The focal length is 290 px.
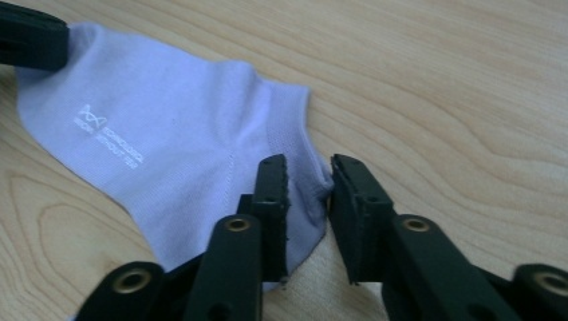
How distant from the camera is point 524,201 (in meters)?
0.107

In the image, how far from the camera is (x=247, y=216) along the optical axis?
0.071 m

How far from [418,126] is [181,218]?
0.336ft

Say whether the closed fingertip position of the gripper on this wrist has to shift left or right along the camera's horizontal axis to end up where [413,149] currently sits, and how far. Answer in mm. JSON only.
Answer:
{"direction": "right", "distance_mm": 45}

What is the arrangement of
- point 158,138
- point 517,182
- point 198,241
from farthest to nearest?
point 158,138
point 517,182
point 198,241

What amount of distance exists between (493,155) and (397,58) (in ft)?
0.210

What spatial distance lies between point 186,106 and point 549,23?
7.37 inches

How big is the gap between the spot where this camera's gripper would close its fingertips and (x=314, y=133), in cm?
2.5

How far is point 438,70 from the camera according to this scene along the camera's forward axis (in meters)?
0.140

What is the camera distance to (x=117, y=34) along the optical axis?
0.164 meters

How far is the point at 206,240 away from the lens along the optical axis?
8.9 centimetres

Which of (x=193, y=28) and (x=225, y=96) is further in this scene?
(x=193, y=28)

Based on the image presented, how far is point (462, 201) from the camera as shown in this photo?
0.109 m

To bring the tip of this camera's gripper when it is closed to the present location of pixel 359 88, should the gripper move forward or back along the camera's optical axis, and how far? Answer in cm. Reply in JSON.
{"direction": "forward", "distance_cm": 2.6}

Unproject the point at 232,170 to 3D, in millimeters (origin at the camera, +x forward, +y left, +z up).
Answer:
(96, 17, -3)

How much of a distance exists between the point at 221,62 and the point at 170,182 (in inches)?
2.93

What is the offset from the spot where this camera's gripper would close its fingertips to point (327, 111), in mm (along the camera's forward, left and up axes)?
(22, -11, 29)

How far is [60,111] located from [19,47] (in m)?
0.038

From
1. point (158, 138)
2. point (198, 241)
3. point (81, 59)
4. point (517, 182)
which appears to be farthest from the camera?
point (81, 59)

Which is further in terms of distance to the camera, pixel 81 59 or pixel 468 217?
pixel 81 59

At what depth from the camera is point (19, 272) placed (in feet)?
0.362

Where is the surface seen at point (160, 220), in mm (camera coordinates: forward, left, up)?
(87, 37, -18)

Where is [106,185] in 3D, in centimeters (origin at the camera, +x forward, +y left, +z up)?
(12.2, 7.5, -1.1)

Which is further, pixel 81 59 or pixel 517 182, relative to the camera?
pixel 81 59

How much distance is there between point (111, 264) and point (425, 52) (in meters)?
0.169

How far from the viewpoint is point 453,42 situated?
14.8 centimetres

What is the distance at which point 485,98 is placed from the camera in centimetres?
13.0
